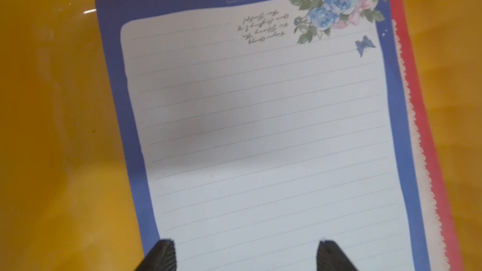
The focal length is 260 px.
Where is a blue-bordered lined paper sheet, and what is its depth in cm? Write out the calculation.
Pixel: (253, 67)
Edge pixels: (130, 182), (409, 140)
Span in the image = √((409 − 130)² + (182 − 140)²) = 282 px
Real span ≈ 16.6 cm
Distance from the camera = focal length × real span ÷ span in the image = 260 × 16.6 ÷ 282 = 15.3 cm
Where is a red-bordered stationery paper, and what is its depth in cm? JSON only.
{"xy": [447, 268], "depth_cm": 16.3}
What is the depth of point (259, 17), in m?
0.15
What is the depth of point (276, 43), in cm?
14.8
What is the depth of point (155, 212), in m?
0.15
